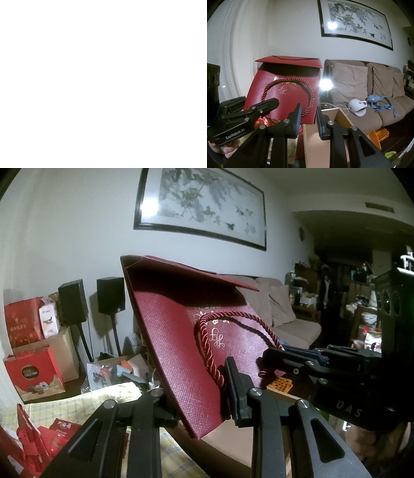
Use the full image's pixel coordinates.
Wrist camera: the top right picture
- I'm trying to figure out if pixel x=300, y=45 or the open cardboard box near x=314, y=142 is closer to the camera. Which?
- The open cardboard box near x=314, y=142
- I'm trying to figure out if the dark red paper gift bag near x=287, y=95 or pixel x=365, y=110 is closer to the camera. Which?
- The dark red paper gift bag near x=287, y=95
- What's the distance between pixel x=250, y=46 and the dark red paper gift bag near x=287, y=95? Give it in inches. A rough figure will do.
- 39 inches
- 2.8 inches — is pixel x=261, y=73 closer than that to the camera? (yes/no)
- No
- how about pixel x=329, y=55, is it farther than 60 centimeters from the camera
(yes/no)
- Yes
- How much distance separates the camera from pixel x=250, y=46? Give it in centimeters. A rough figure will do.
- 68 centimeters
